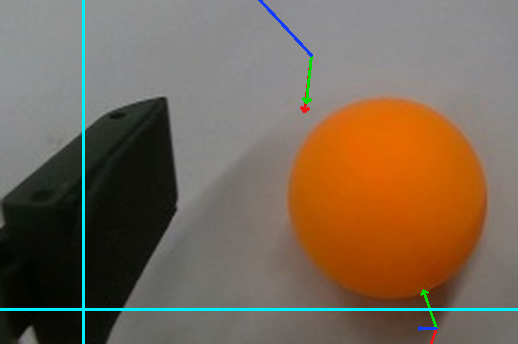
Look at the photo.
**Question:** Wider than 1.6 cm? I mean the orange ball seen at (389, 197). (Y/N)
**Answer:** Y

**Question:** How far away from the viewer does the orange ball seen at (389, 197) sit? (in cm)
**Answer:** 8.3

